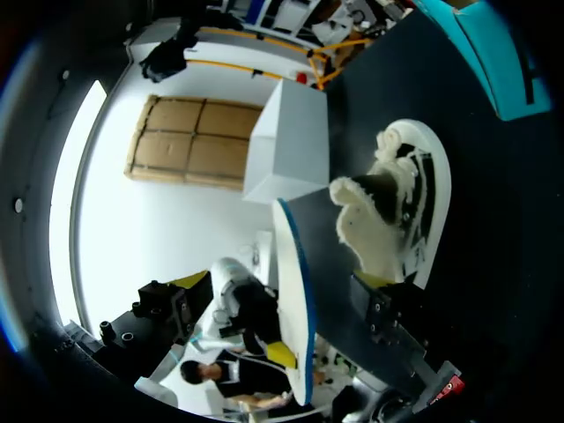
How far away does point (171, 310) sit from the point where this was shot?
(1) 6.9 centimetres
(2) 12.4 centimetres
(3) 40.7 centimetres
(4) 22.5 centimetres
(1) 6.9 centimetres
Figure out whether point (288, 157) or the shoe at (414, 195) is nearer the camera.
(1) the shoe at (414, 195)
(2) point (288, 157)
(1) the shoe at (414, 195)
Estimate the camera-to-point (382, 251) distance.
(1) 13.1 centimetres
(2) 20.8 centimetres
(2) 20.8 centimetres
